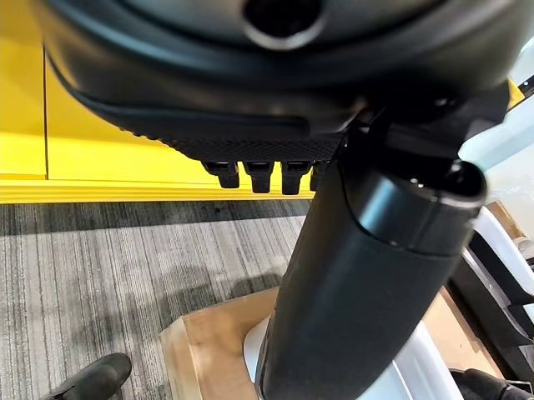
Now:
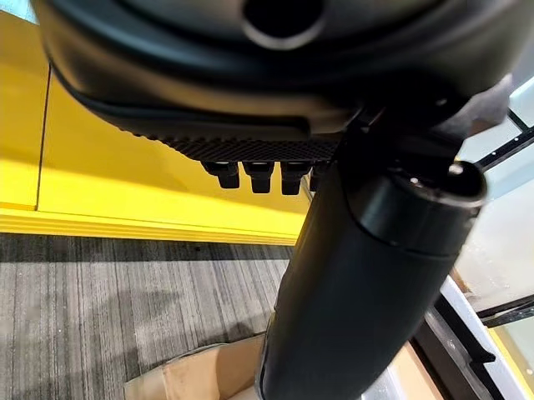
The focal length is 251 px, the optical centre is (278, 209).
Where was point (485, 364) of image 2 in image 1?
[525, 306]
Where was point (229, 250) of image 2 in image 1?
[249, 208]
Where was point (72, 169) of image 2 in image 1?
[73, 137]
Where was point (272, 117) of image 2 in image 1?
on the gripper
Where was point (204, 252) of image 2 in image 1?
[224, 213]
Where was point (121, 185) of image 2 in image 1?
[124, 149]
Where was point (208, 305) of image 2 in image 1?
[232, 262]
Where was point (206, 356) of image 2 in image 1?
[225, 307]
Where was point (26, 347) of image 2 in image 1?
[69, 306]
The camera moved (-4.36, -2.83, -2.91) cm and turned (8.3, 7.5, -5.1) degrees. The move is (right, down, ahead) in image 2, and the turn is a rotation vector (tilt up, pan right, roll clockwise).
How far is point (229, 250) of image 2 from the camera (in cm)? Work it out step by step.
Match in image 1: (249, 208)
Lens distortion: small
Corrected for the turn = (249, 208) rotated by (-8.3, -7.5, 5.1) degrees = (213, 241)
Shift in x = 213 - 229 = -16 px
Pixels from centre = 213 - 278 = -65 px
Depth = (focal length * move right - pixels from centre * move ahead) / shift = (251 * (-4.36) - (-65) * (-2.91)) / (-16) = (-1094.36 - 189.15) / (-16) = -1283.51 / (-16) = 80.2 cm
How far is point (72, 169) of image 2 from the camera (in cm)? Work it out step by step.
Match in image 1: (73, 137)
Lens distortion: small
Corrected for the turn = (73, 137) rotated by (-8.3, -7.5, 5.1) degrees = (28, 148)
Shift in x = 28 - 72 = -44 px
Pixels from centre = 28 - 278 = -250 px
Depth = (focal length * move right - pixels from centre * move ahead) / shift = (251 * (-4.36) - (-250) * (-2.91)) / (-44) = (-1094.36 - 727.5) / (-44) = -1821.86 / (-44) = 41.4 cm
